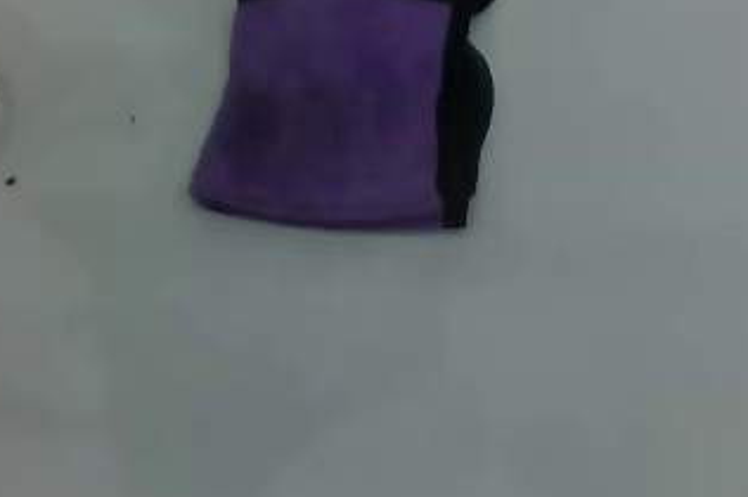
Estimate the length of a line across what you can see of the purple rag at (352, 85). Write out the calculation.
Physical size ≈ 10.8 cm
Endpoints: (231, 72), (490, 100)
Size in pixels = √((490 − 231)² + (100 − 72)²) = 261 px
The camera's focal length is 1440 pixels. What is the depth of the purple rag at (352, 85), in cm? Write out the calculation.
Distance from the camera = focal length × physical size / size in pixels = 1440 × 10.8 / 261 = 59.6 cm
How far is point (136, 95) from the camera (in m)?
0.604
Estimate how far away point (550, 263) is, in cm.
55.3
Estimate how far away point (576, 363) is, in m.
0.532
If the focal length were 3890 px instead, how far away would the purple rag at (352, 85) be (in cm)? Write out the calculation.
Distance from the camera = focal length × physical size / size in pixels = 3890 × 10.8 / 261 = 161.0 cm
